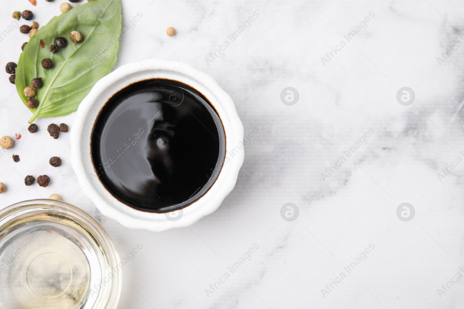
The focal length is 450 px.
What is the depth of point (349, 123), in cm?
25.8
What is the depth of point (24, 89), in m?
0.249
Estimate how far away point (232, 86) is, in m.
0.256
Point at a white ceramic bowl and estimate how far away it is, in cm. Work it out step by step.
Pixel: (93, 113)
Opposite edges: (81, 185), (231, 100)
Apparent span = √((231 − 81)² + (185 − 100)²) = 172 px
Actual span ≈ 8.4 cm
Distance from the camera = focal length × actual span ÷ apparent span = 450 × 8.4 ÷ 172 = 22.0 cm
